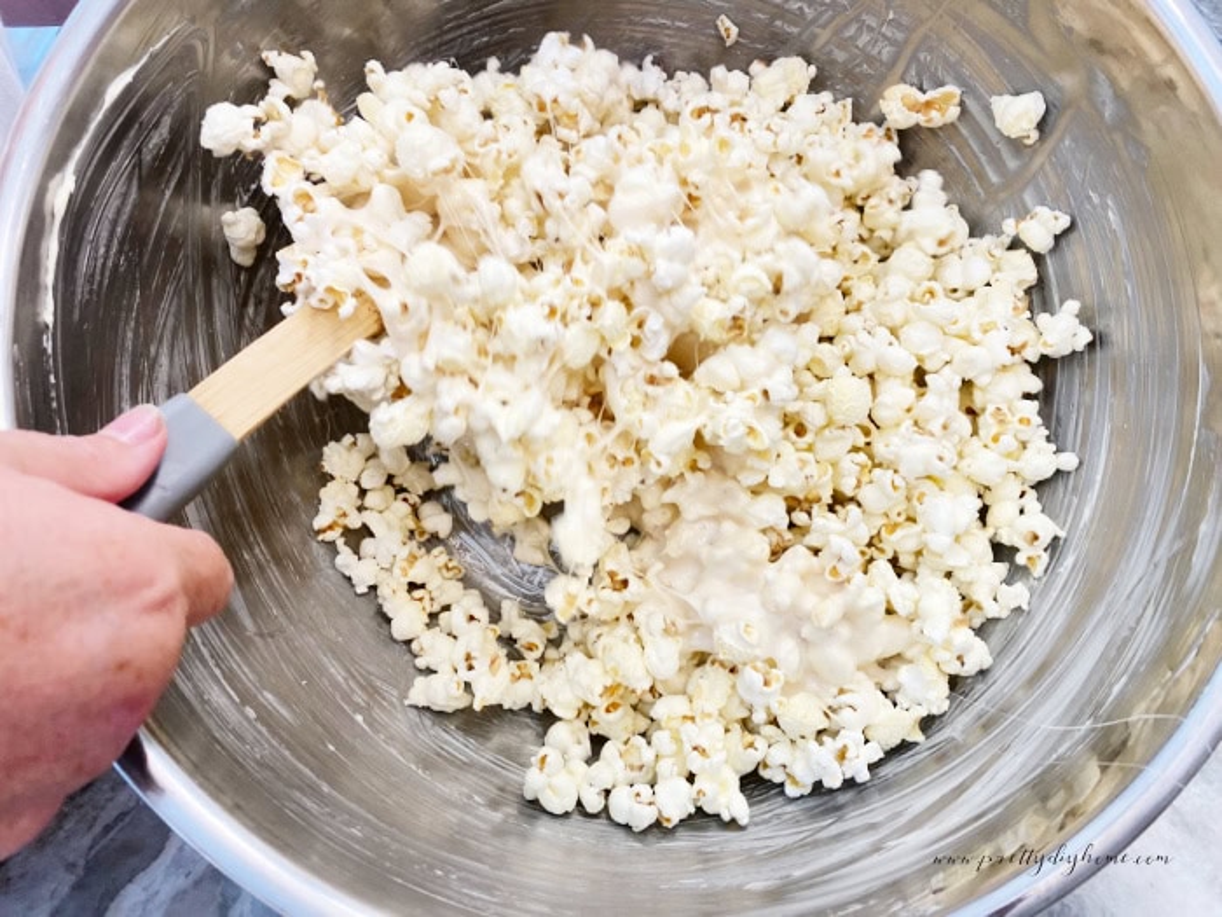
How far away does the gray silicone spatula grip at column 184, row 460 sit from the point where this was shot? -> Around 17.2 inches.
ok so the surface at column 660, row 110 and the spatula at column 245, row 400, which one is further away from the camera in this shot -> The surface at column 660, row 110.
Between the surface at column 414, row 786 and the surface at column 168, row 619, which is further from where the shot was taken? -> The surface at column 414, row 786.
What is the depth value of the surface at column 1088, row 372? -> Around 21.0 inches.
